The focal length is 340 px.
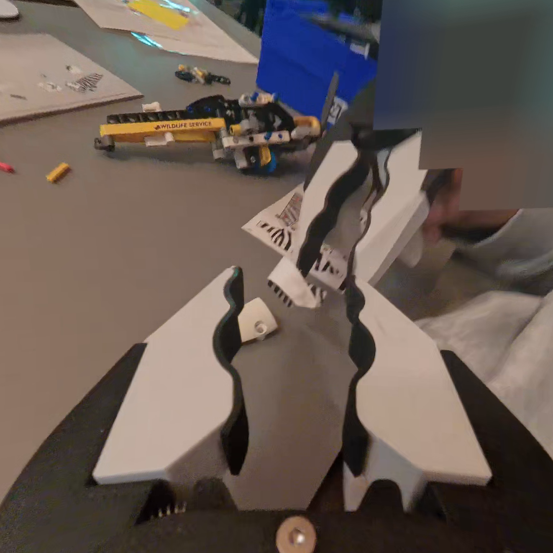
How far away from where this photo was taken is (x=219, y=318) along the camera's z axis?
0.10 metres

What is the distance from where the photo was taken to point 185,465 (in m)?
0.06

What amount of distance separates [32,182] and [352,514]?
299mm

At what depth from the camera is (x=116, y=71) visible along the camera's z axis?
42.2 cm

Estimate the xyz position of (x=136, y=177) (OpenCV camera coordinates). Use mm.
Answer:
(-115, -79, 304)

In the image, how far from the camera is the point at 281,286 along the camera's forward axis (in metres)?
0.16

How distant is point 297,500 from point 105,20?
61.8 centimetres

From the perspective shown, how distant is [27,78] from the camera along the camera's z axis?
1.140 feet

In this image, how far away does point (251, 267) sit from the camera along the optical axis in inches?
10.78

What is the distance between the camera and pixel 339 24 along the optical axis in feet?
1.67

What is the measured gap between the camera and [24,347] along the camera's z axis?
0.18m

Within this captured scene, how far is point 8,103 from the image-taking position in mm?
311

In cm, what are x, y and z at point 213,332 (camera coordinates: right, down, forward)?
(-1.8, 1.7, 9.8)

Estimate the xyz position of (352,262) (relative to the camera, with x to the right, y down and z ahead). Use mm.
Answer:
(39, -6, 170)

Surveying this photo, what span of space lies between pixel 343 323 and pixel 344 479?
0.374 ft

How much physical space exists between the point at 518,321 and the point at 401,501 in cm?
20.3

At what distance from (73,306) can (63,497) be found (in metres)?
0.17
